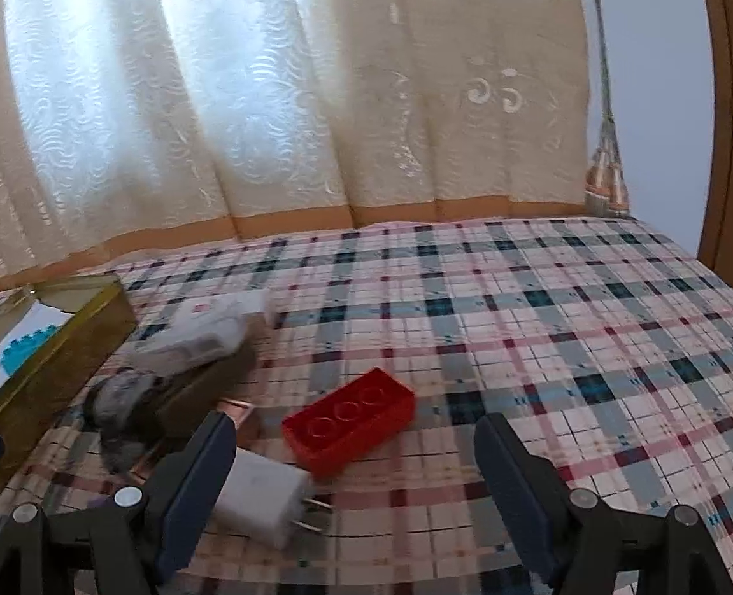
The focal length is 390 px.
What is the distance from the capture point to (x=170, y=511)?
0.062 meters

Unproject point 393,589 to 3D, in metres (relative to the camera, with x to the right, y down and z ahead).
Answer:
(0.012, 0.116, 0.124)

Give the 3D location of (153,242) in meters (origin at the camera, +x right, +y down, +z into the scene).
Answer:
(-0.293, -0.079, 0.479)

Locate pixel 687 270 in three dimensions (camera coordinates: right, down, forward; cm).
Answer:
(34.3, -3.3, 31.3)

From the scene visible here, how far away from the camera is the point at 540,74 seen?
14.17 inches

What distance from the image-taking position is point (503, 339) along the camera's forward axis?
260 millimetres

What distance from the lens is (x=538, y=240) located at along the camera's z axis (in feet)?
1.303

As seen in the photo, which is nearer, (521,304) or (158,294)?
(521,304)

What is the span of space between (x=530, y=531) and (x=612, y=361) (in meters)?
0.206

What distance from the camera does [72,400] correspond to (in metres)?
0.238

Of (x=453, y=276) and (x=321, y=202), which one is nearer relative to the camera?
(x=453, y=276)

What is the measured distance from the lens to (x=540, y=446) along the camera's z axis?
0.585ft

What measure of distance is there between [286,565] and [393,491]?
0.061 m

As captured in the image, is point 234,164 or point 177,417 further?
point 234,164

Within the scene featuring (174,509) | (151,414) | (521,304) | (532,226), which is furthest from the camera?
(532,226)

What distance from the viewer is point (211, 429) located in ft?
0.302

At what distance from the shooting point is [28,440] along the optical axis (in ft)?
0.620

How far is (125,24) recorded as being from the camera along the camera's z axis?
304 mm

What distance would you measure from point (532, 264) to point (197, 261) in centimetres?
37.9

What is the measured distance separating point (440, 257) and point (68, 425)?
35.9cm

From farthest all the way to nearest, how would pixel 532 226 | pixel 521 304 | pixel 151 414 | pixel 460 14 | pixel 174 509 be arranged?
pixel 532 226 > pixel 460 14 > pixel 521 304 > pixel 151 414 > pixel 174 509

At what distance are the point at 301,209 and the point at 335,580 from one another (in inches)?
16.06

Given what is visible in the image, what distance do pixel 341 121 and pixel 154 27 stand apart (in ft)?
0.833
